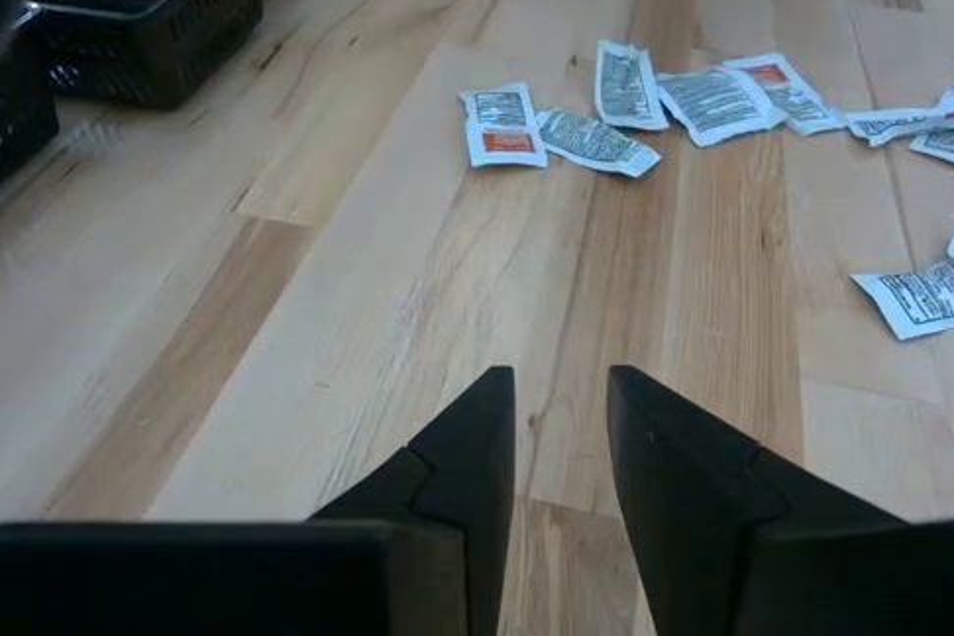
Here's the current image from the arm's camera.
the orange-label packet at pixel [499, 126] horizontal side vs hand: left
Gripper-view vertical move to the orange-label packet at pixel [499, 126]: up
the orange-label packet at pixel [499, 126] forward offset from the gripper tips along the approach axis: 0.201 m
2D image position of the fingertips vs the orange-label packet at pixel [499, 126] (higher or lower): lower
